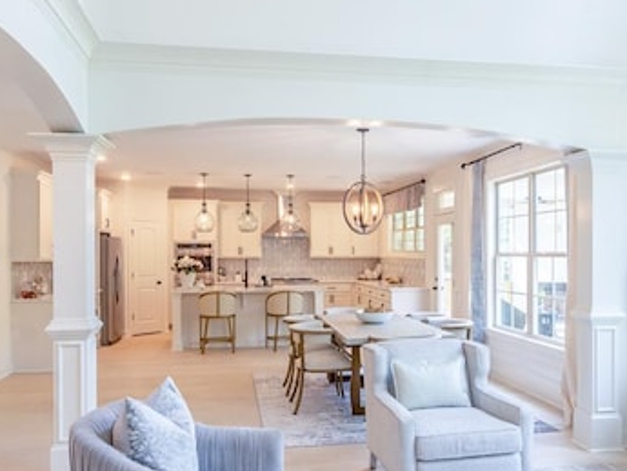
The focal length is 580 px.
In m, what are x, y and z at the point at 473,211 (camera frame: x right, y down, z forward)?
(1.86, -0.27, 6.69)

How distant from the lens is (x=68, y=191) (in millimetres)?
3718

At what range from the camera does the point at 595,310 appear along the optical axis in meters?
4.10

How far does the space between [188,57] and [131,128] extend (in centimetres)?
58

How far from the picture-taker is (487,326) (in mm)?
6552

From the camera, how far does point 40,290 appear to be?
742 centimetres

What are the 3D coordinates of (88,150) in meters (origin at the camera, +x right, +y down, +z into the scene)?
(-1.41, -0.53, 3.74)

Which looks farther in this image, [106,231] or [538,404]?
[106,231]

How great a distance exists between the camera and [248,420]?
4933mm

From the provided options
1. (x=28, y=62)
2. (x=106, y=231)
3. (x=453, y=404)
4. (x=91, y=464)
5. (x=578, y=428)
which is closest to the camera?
(x=91, y=464)

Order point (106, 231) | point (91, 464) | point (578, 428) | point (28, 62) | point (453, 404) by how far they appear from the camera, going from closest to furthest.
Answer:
point (91, 464), point (28, 62), point (453, 404), point (578, 428), point (106, 231)

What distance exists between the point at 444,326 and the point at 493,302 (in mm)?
1244

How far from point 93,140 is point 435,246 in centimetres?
540

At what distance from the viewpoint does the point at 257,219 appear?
406 inches

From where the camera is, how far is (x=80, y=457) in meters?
2.10

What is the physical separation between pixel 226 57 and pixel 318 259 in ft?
24.5

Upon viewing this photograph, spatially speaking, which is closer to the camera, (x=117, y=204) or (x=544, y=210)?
(x=544, y=210)

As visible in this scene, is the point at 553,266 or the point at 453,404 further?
the point at 553,266

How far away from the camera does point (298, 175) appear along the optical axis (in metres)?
8.86

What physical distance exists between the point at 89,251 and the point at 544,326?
13.8 ft

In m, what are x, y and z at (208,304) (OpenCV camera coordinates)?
(-1.44, 0.96, 8.08)

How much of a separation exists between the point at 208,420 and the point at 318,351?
3.81ft

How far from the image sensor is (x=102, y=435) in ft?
7.70
